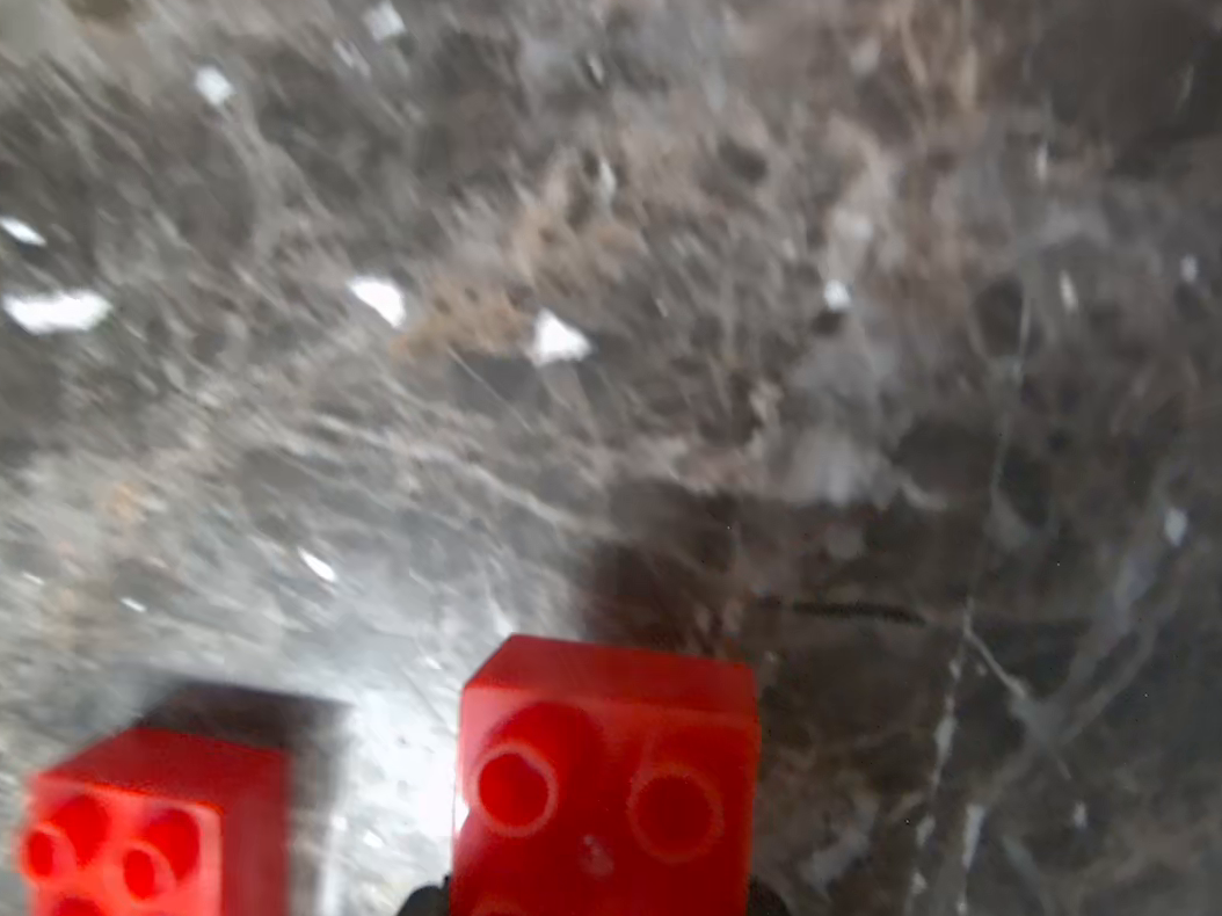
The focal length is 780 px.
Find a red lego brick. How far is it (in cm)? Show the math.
Pixel: (606, 748)
Opposite edges: (454, 844), (748, 868)
Apparent size = √((748 - 454)² + (868 - 844)²) = 295 px
Physical size ≈ 3.2 cm
Depth = focal length · physical size / apparent size = 780 · 3.2 / 295 = 8.5 cm
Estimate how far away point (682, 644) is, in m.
0.113
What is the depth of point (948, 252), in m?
0.102
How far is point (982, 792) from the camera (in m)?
0.106
